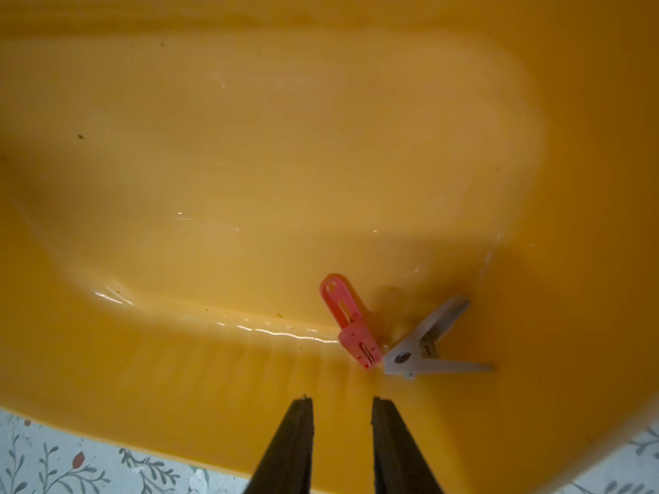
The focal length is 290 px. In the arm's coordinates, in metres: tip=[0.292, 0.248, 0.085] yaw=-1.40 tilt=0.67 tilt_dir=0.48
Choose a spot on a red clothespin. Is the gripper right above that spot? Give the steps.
Red clothespin: pixel (349, 321)
Spot straight below the gripper: (368, 376)
Offset right in the image ≈ -0.008 m
Offset up in the image ≈ 0.027 m
Image right, in the arm's axes = (cos(yaw), sin(yaw)) = (cos(-1.40), sin(-1.40)) = (0.170, -0.985)
Image up, in the arm's axes = (-sin(yaw), cos(yaw)) = (0.985, 0.170)
Move = offset right × image right + offset up × image up = -0.008 × (0.170, -0.985) + 0.027 × (0.985, 0.170) = (0.025, 0.012) m
Target = tip + move = (0.292, 0.248) + (0.025, 0.012) = (0.317, 0.260) m
Distance to move = √(0.025² + 0.012²) = 0.028 m
Lined up (within 0.02 m)? 0.028 ≥ 0.02, so no
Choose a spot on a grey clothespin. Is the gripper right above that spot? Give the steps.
Grey clothespin: pixel (427, 344)
Spot straight below the gripper: (368, 376)
Offset right in the image ≈ 0.030 m
Offset up in the image ≈ 0.018 m
Image right, in the arm's axes = (cos(yaw), sin(yaw)) = (cos(-1.40), sin(-1.40)) = (0.170, -0.985)
Image up, in the arm's axes = (-sin(yaw), cos(yaw)) = (0.985, 0.170)
Move = offset right × image right + offset up × image up = 0.030 × (0.170, -0.985) + 0.018 × (0.985, 0.170) = (0.023, -0.026) m
Target = tip + move = (0.292, 0.248) + (0.023, -0.026) = (0.315, 0.222) m
Distance to move = √(0.023² + (-0.026)²) = 0.035 m
Lined up (within 0.02 m)? 0.035 ≥ 0.02, so no
